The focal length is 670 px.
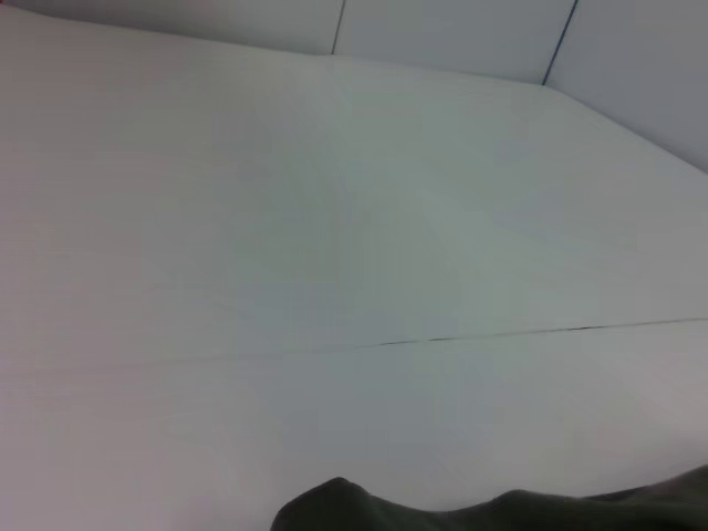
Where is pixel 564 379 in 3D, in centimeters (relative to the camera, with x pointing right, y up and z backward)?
(12.2, -6.1, -37.8)

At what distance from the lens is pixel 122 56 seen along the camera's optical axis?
67.8cm

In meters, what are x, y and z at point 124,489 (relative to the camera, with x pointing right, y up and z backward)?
(-0.080, -0.080, -0.246)

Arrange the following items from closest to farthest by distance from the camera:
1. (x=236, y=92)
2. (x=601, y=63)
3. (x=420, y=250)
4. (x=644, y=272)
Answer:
(x=420, y=250) < (x=644, y=272) < (x=236, y=92) < (x=601, y=63)

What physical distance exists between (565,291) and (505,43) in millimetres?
653

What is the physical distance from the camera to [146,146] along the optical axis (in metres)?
0.510

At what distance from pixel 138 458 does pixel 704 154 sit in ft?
2.824

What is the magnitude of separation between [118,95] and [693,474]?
0.509 meters

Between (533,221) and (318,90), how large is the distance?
1.000 feet

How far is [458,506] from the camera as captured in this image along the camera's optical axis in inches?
10.93

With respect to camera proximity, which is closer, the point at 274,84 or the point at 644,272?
the point at 644,272

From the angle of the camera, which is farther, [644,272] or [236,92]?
[236,92]

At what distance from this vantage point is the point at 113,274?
0.358 m

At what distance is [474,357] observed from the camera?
0.374 m

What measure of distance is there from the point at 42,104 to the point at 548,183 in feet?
1.515

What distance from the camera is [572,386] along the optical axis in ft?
1.226

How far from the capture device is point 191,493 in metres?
0.251

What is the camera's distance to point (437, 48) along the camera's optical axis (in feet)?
3.166

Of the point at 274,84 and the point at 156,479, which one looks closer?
the point at 156,479

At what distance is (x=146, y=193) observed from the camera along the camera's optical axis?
1.464 ft

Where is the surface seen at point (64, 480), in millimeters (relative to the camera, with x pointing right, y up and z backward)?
(-101, -75, -243)

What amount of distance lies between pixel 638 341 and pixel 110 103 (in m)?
0.445

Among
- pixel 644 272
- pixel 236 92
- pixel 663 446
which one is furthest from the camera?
pixel 236 92
